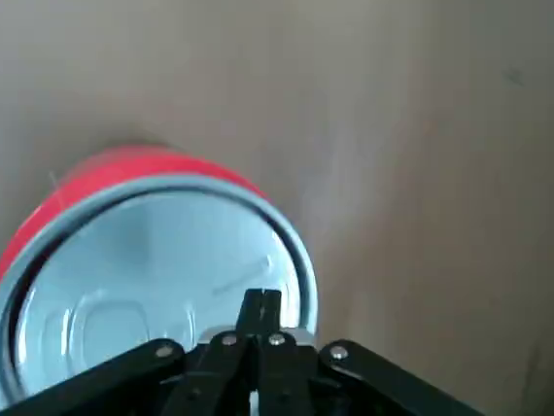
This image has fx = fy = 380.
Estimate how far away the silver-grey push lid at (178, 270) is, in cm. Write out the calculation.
Actual span ≈ 13.0 cm
Edges: (20, 311), (284, 244)
Span in the image = √((284 − 20)² + (311 − 244)²) = 272 px
Depth = focal length × actual span / span in the image = 380 × 13.0 / 272 = 18.2 cm
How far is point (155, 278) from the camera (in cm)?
19.0
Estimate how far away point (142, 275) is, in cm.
18.8
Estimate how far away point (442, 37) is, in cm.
50.8
